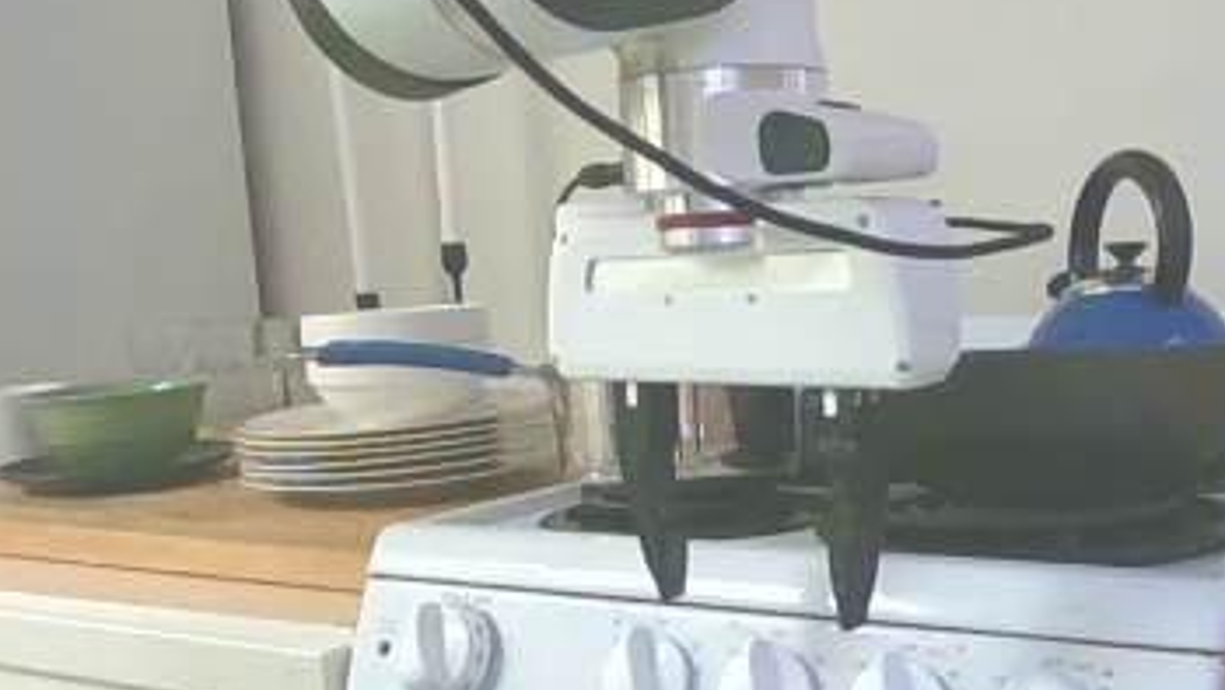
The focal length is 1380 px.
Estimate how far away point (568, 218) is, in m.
0.615
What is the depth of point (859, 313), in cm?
52.8
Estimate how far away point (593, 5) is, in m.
0.470
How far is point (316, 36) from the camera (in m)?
0.544
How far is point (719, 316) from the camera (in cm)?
57.0
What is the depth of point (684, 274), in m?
0.581
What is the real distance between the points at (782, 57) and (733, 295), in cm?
9.6
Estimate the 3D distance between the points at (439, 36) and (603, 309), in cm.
14.4
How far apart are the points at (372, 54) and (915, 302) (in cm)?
23.2
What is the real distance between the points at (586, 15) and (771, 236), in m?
0.116
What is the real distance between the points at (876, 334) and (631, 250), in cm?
13.2
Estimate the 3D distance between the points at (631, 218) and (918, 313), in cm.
14.6
